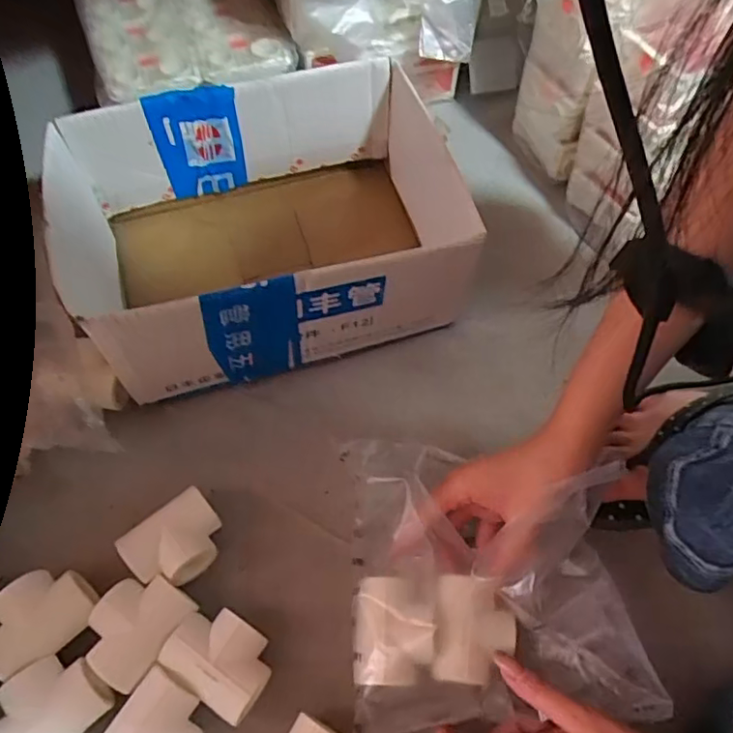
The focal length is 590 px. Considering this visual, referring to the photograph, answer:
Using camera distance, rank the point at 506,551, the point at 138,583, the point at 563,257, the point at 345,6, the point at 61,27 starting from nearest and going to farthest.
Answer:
the point at 506,551
the point at 138,583
the point at 345,6
the point at 563,257
the point at 61,27

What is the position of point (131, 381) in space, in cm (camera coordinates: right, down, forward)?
(-17.0, 1.1, 42.7)

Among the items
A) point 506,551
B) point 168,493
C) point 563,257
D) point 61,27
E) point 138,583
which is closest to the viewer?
point 506,551

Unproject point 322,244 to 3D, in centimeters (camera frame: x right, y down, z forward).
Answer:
(-4.2, -11.7, 56.4)

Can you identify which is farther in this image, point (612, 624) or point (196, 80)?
point (196, 80)

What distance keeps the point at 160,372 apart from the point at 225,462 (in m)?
0.09

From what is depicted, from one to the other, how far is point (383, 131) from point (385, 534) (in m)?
0.36

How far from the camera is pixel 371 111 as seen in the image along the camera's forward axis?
1.711ft

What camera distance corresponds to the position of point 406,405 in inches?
19.15

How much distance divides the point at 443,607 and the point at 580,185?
0.41m

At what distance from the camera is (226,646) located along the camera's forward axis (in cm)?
36.0

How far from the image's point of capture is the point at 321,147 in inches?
21.25

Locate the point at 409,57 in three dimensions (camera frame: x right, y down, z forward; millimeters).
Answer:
(42, -300, 571)

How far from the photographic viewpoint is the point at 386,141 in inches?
21.67

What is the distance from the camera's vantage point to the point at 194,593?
405 mm

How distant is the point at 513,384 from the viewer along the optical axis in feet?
1.66

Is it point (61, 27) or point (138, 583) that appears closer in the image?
point (138, 583)

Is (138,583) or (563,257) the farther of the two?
(563,257)

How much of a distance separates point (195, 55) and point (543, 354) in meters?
0.40

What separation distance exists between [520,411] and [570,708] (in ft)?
0.74

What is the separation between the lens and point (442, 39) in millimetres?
545

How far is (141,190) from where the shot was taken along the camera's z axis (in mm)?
515

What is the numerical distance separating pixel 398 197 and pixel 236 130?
16.1cm
